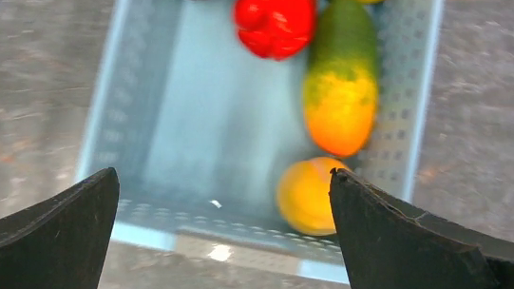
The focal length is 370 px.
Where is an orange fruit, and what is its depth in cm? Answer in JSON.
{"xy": [308, 192], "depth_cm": 26.6}
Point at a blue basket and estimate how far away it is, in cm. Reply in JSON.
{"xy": [127, 91], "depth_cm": 24.6}
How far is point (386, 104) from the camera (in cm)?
28.9
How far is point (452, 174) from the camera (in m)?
0.34
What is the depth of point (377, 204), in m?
0.10
